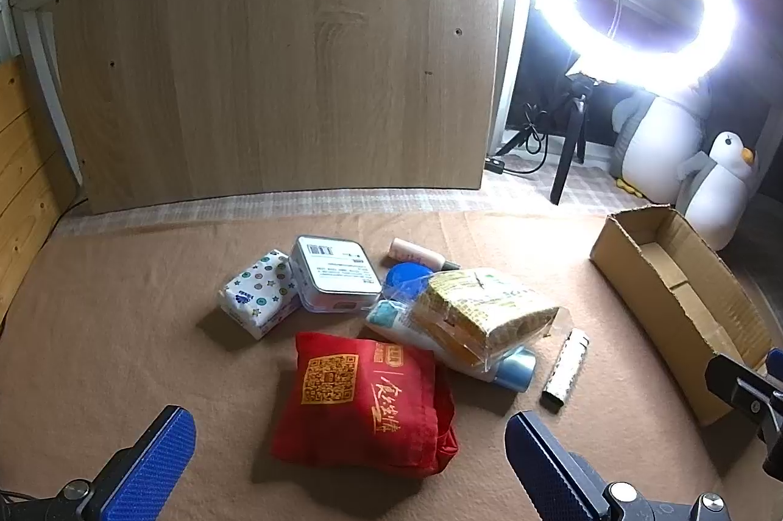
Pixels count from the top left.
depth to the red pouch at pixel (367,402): 23.3 centimetres
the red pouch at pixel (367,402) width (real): 11.0 centimetres
